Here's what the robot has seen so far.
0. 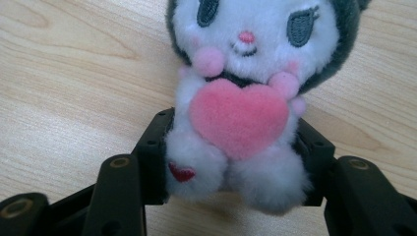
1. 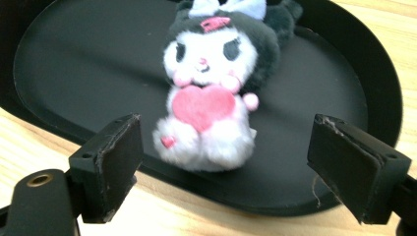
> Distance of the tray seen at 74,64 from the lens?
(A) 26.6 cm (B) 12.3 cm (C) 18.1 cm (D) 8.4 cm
C
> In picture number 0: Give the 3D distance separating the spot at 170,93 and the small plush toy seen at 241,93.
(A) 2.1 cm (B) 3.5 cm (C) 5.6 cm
C
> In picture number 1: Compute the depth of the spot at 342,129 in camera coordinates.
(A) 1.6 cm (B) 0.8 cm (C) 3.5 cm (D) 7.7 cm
D
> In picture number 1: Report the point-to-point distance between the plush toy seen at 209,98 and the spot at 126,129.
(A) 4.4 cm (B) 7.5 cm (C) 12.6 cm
A
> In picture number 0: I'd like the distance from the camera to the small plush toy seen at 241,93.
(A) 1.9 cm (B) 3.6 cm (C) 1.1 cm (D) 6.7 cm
D
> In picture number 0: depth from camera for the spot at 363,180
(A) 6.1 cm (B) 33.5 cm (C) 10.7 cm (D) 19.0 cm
A
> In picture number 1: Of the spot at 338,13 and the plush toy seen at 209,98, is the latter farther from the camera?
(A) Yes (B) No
B
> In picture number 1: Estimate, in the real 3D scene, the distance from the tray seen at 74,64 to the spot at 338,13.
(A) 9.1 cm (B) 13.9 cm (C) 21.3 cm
C
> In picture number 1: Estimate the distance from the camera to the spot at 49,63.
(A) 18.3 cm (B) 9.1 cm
A
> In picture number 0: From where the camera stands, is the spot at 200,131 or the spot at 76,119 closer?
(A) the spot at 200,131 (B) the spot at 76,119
A
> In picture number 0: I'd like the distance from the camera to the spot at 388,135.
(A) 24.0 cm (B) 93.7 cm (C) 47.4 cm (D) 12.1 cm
D
